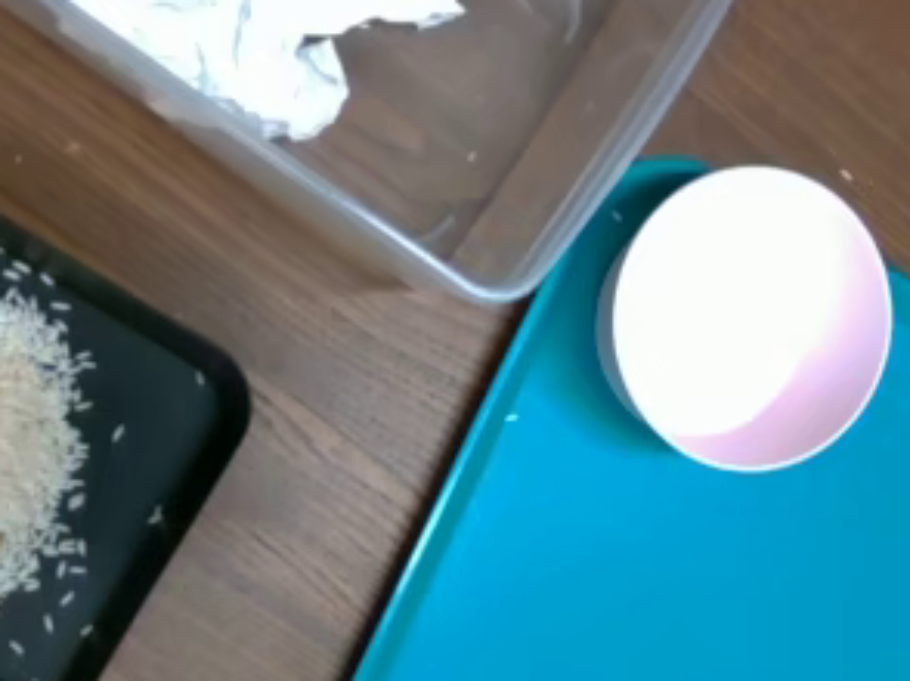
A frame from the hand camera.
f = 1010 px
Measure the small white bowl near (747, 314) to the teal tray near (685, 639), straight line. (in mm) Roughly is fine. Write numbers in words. one hundred forty-seven millimetres
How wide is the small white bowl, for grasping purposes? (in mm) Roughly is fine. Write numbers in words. one hundred fifteen millimetres
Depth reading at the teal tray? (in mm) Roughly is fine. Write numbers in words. four hundred fifty-five millimetres
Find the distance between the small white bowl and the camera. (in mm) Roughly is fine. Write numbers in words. four hundred thirty-two millimetres
